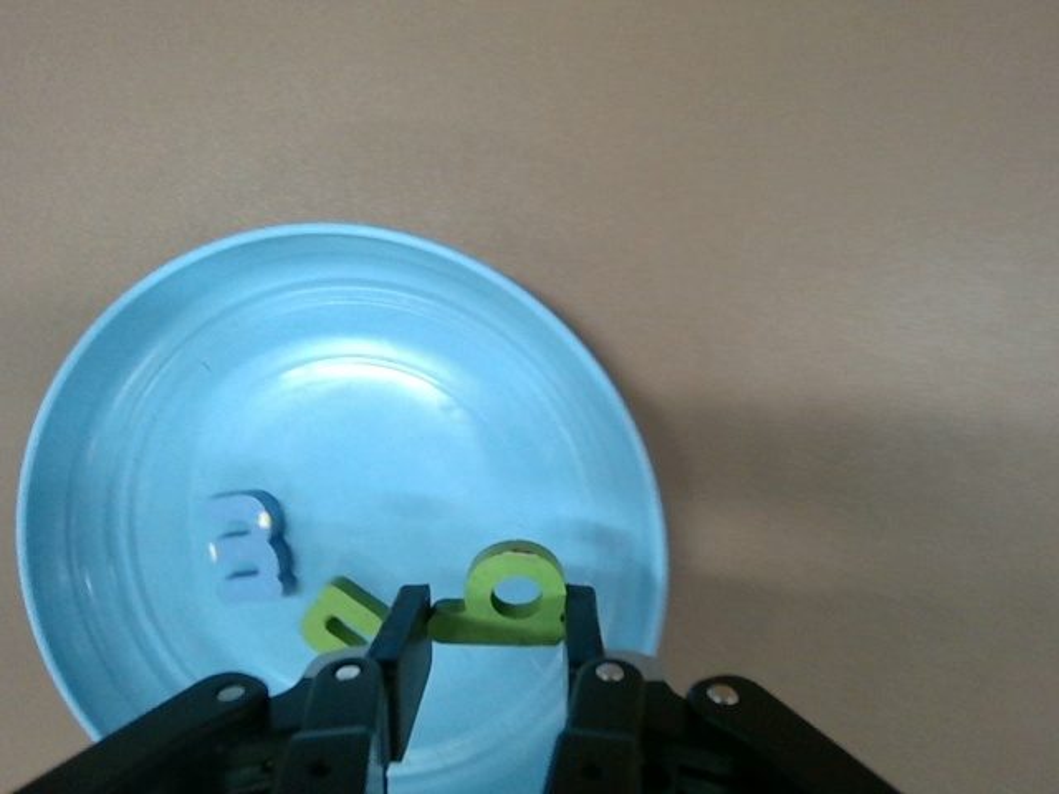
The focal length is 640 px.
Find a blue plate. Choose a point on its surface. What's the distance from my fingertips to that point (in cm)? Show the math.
Where the fingertips would meet: at (494, 646), depth: about 16.4 cm
Blue plate: at (354, 373), depth: about 20.8 cm
Ahead = object depth - fingertip depth = 20.8 - 16.4 = 4.4 cm
Right of the fingertips: about -4.8 cm
Down from the fingertips: about -7.2 cm
Distance = sqrt(ahead^2 + right^2 + down^2) = sqrt(4.4^2 + (-4.8)^2 + (-7.2)^2) = 9.7 cm
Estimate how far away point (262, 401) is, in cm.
21.1
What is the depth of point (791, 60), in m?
0.194
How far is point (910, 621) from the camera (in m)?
0.208
